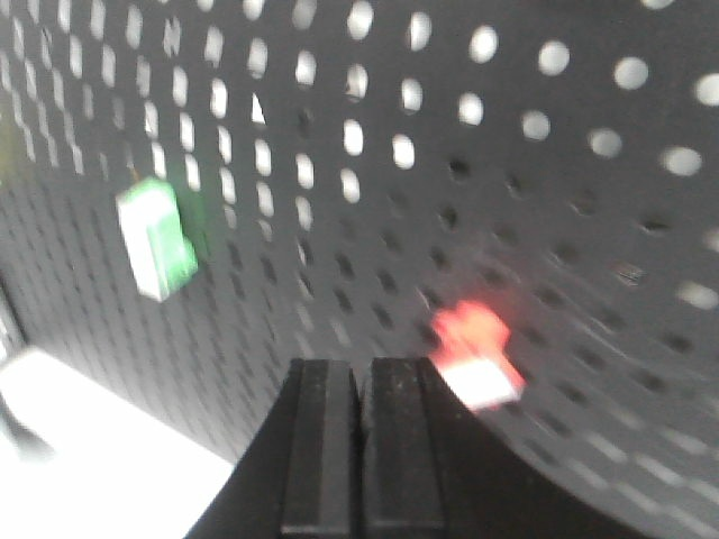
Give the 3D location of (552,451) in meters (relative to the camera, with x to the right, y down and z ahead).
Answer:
(0.067, 0.070, 0.194)

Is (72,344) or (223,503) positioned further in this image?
(72,344)

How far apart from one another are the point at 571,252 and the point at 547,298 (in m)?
0.02

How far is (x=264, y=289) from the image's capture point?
22.5cm

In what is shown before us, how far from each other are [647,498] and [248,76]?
0.620ft

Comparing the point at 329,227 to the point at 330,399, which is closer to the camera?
the point at 330,399

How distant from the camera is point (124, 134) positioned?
0.22 metres

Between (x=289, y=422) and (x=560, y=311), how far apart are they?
0.352 feet

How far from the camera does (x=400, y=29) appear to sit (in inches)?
5.83

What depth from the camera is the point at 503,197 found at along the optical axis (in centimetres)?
15.7

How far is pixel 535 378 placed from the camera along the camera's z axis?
18.3 cm

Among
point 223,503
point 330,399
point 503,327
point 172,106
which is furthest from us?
point 172,106

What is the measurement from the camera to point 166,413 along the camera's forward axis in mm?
326

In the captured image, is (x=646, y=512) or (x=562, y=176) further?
(x=646, y=512)

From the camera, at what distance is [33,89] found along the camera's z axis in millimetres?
235

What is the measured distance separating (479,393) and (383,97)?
4.24 inches

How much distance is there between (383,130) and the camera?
0.16 metres

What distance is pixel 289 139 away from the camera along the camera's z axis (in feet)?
0.60

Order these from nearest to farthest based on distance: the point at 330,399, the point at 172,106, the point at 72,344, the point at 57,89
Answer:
the point at 330,399 < the point at 172,106 < the point at 57,89 < the point at 72,344

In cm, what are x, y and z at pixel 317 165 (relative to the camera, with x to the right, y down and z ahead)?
(-1.4, -2.8, 18.2)

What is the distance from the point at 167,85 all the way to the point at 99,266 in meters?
0.12

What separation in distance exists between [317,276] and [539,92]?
0.10m

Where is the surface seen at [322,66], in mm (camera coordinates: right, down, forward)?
(-11, -54, 163)
